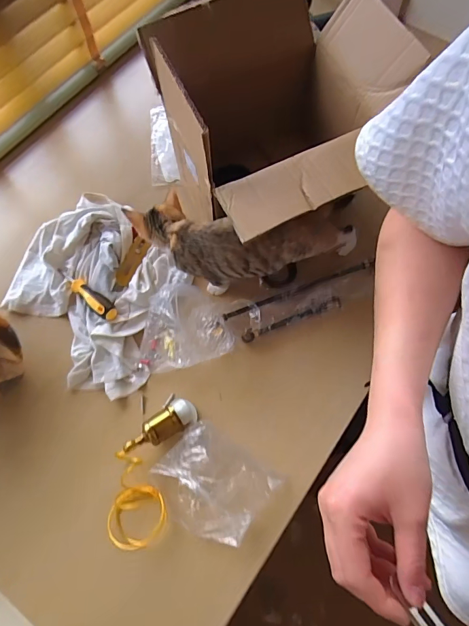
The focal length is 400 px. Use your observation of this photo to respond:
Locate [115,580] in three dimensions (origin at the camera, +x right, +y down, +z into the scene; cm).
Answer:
(-17.2, 38.6, 57.7)

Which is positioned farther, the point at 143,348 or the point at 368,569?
the point at 143,348

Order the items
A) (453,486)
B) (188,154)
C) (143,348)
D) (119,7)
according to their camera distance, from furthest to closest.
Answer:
(119,7) → (143,348) → (188,154) → (453,486)

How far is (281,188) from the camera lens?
0.57m

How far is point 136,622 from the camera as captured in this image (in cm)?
55.5

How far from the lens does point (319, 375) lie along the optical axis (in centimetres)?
75.1

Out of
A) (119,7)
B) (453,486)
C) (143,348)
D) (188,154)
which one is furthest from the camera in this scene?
(119,7)

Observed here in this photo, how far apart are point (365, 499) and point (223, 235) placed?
0.39 meters

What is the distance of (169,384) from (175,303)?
0.518ft

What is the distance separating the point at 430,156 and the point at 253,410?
0.54 metres

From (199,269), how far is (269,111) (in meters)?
0.35

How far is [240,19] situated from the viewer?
63.8cm

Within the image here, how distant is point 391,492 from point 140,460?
17.43 inches

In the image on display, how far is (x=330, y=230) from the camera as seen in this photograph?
65.1 centimetres

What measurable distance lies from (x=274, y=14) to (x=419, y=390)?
638 millimetres

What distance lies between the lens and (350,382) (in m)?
0.75

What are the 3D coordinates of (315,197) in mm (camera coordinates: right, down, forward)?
(115, -164, 567)

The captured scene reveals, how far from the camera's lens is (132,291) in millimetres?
716

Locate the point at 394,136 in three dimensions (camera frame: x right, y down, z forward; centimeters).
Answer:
(12.8, -14.1, 31.8)

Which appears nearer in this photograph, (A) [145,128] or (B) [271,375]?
(B) [271,375]

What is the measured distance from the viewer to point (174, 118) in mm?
619

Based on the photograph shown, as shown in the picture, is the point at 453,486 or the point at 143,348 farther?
the point at 143,348

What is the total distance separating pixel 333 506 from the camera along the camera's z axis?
0.30 meters
